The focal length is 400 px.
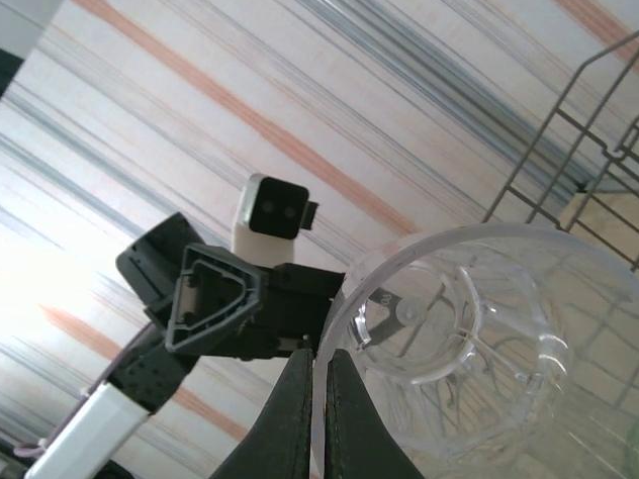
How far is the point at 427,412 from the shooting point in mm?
156

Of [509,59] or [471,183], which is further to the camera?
[471,183]

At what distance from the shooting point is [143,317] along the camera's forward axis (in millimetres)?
758

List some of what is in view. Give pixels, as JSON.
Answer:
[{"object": "clear cup", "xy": [469, 340]}]

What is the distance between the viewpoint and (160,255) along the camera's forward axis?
0.327 m

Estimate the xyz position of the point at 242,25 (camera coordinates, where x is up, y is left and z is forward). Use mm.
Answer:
(380, 138, 699)

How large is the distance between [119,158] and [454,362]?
0.724 m

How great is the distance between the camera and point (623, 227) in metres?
0.557

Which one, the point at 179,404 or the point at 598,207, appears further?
the point at 179,404

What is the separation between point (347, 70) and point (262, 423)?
2.417 ft

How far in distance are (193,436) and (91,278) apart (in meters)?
0.372

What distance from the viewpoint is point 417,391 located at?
0.529 ft

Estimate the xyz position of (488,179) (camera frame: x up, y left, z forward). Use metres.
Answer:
(0.113, -0.318, 0.748)

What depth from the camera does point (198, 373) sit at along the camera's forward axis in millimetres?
781

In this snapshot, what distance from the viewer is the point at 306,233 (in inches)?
29.64

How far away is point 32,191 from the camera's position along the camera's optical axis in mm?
720

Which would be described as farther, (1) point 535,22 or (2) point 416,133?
(2) point 416,133

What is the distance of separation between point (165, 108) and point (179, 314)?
592mm
